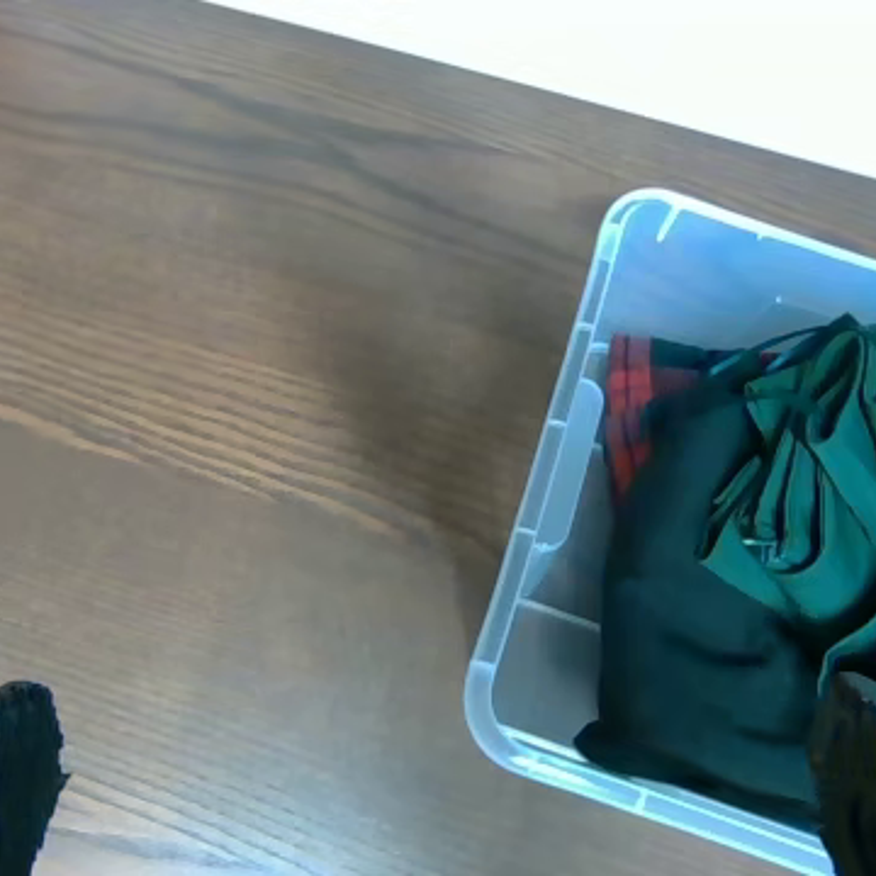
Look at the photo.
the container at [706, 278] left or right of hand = right
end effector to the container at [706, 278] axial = 14in
